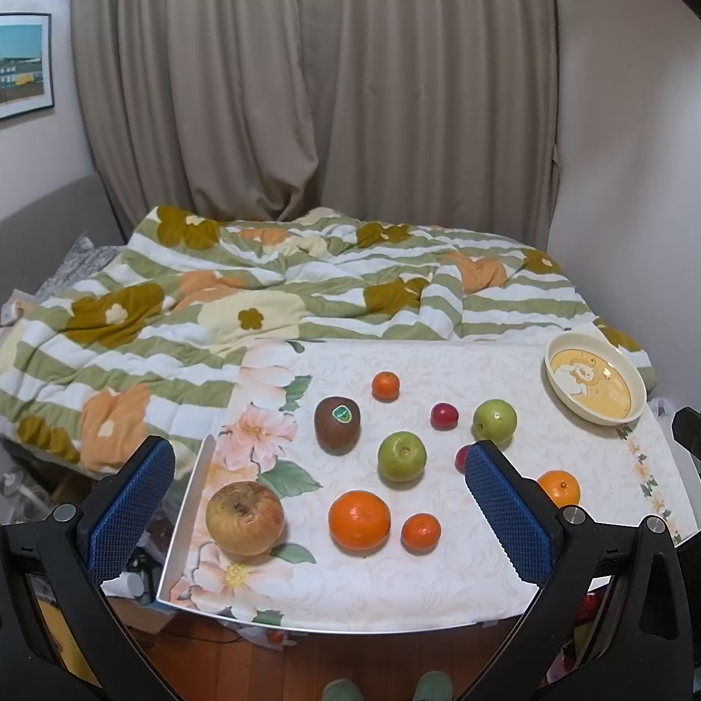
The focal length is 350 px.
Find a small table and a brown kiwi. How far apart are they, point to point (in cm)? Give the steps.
Small table: pixel (380, 586), depth: about 25.3 cm
Brown kiwi: pixel (336, 423), depth: about 36.6 cm
Offset in the image plane: about 14.2 cm
Depth offset = 36.6 - 25.3 = 11.3 cm
Straight-line distance = sqrt(offset in the image plane^2 + depth offset^2) = sqrt(14.2^2 + 11.3^2) = 18.1 cm
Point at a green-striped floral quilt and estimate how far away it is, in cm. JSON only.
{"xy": [268, 291], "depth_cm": 92.3}
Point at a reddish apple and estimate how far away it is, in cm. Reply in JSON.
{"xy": [244, 518], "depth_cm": 25.7}
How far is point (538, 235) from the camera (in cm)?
134.1
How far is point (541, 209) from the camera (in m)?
1.266
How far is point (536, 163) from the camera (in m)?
1.208
